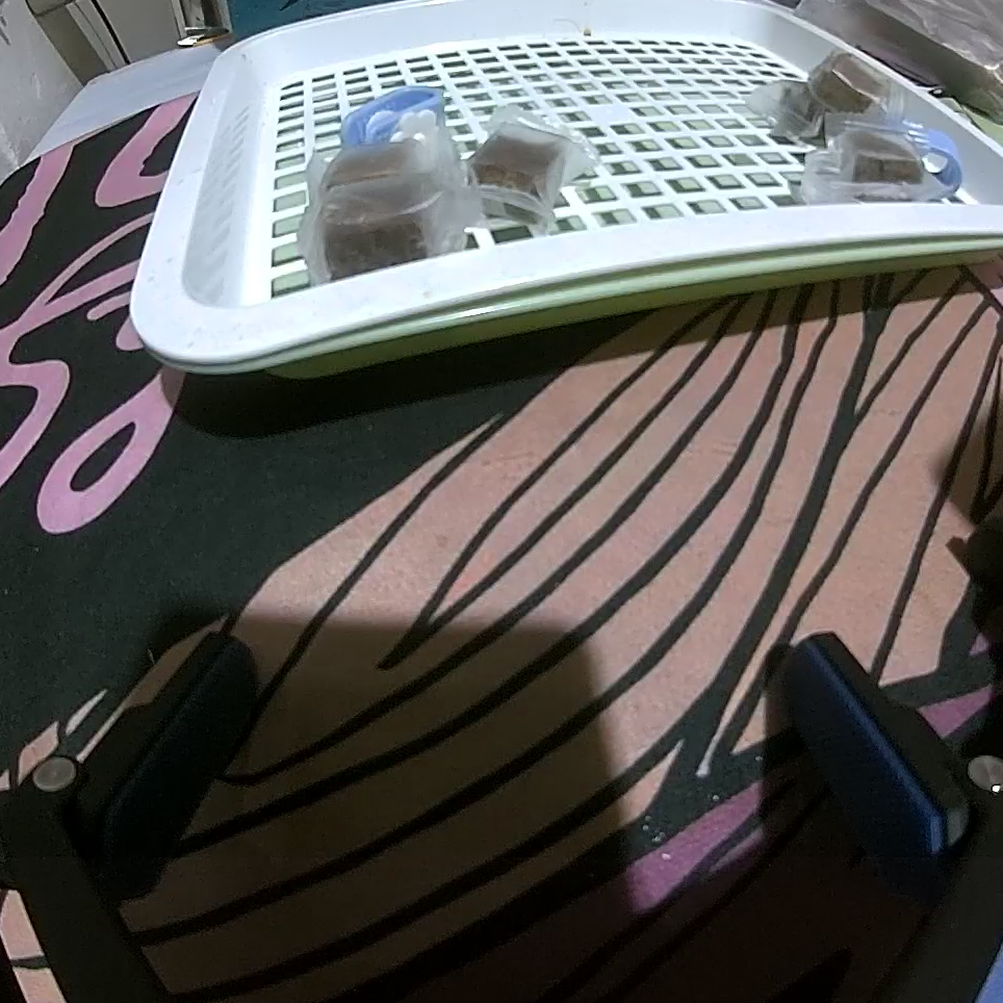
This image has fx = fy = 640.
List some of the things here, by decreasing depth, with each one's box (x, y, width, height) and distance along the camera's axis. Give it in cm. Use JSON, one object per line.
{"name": "clear plastic bag", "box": [745, 52, 155, 88], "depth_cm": 18.9}
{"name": "wrapped brown candy", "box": [807, 52, 85, 63], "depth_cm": 18.9}
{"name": "blue plastic ring", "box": [341, 85, 101, 62], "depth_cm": 18.4}
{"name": "clear plastic bag", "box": [466, 107, 131, 126], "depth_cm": 16.8}
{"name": "clear plastic bag", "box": [798, 115, 163, 90], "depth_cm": 16.8}
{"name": "clear plastic bag", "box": [298, 91, 183, 193], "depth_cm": 13.9}
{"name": "wrapped brown candy", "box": [315, 173, 150, 107], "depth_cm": 13.4}

